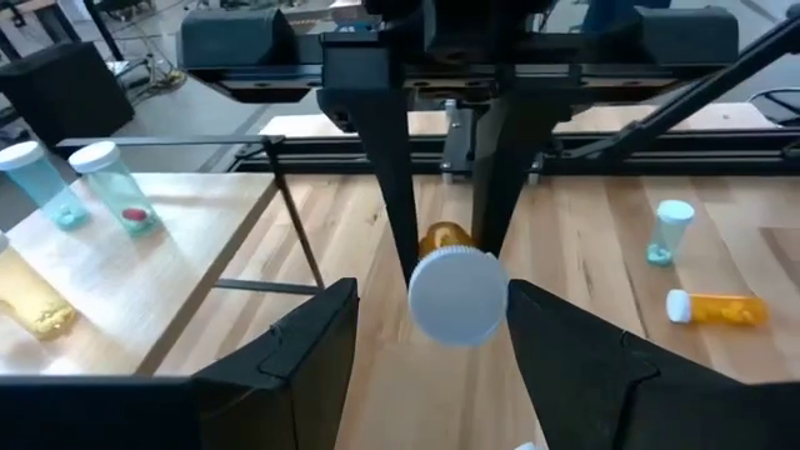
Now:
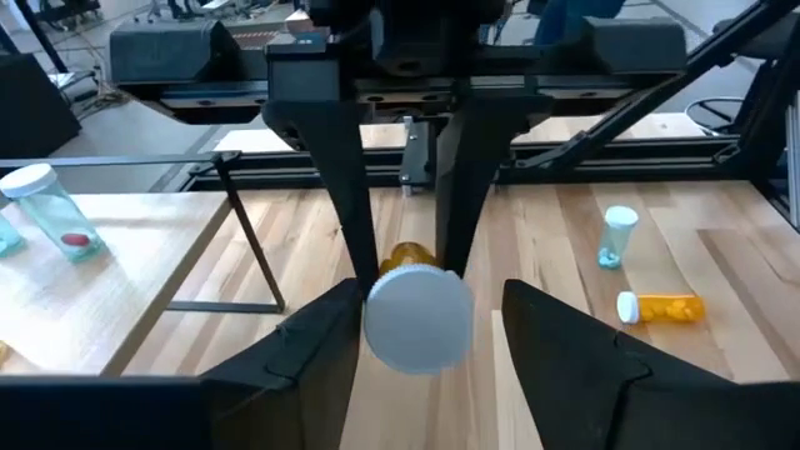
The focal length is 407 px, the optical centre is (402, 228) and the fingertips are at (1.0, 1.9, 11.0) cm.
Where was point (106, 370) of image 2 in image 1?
[159, 341]
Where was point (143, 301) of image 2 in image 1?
[194, 276]
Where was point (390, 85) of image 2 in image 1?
[436, 71]
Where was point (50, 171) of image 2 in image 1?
[114, 149]
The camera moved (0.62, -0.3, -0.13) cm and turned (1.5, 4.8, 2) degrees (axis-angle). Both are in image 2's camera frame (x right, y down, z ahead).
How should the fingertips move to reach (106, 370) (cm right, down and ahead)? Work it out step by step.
Same point in image 1: (159, 341)
Lens distortion: small
Without the rotation = (159, 341) rotated by (-1.5, -4.8, -2) degrees = (113, 369)
Parallax in x = 113 - 106 = 7 px, too small to triangulate
Estimated depth: about 20.1 cm
Right of the camera: about -14.8 cm
Down from the camera: about 7.1 cm
From the fingertips = (right, down, depth) - fingertips = (-14.8, 7.1, 20.1) - (1.0, 1.9, 11.0) = (-15.8, 5.2, 9.1) cm
Would the fingertips close on that exact spot? no
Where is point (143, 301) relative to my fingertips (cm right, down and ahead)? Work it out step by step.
Same point in image 1: (194, 276)
Lens distortion: small
Without the rotation = (194, 276) rotated by (-1.5, -4.8, -2) degrees = (150, 298)
Parallax in x = 150 - 143 = 7 px, too small to triangulate
Estimated depth: about 23.2 cm
Right of the camera: about -15.0 cm
Down from the camera: about 4.2 cm
From the fingertips = (right, down, depth) - fingertips = (-15.0, 4.2, 23.2) - (1.0, 1.9, 11.0) = (-16.0, 2.3, 12.2) cm
Would the fingertips close on that exact spot? no
